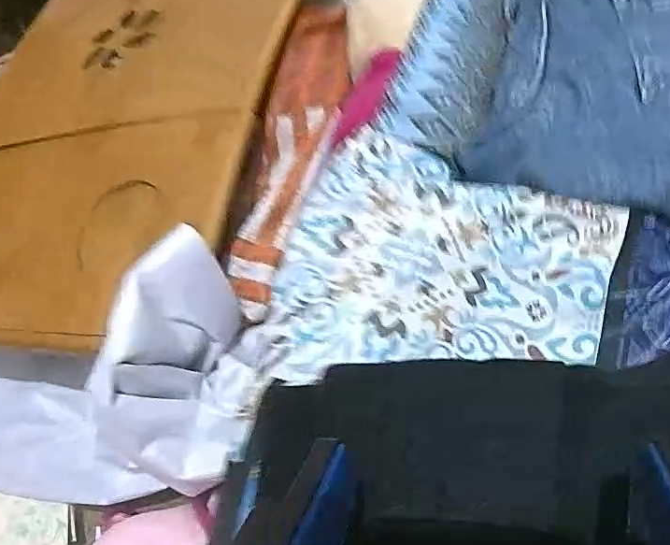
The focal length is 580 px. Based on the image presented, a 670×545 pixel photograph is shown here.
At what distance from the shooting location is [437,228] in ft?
0.682

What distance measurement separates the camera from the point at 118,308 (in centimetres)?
27.1

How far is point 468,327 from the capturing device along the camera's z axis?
7.86 inches

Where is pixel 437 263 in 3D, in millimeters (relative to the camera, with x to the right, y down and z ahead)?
(37, -3, 204)

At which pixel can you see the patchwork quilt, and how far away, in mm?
(457, 283), 204 mm

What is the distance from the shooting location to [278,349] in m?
0.200

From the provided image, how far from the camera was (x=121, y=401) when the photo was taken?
0.863 feet

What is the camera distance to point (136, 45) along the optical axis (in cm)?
43.9

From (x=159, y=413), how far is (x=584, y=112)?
25.4 cm

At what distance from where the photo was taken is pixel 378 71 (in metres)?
0.297

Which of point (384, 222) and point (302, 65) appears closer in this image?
point (384, 222)

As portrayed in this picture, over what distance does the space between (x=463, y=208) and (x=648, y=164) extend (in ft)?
0.292

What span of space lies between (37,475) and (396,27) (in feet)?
1.336

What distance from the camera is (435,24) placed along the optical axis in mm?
293

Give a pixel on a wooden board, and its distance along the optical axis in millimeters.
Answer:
(121,96), 410 millimeters

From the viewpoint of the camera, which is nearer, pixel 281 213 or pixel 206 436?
pixel 206 436

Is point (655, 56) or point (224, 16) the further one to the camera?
point (224, 16)

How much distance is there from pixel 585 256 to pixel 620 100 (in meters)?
0.102

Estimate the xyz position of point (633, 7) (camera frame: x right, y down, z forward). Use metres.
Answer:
(0.166, -0.164, 0.283)
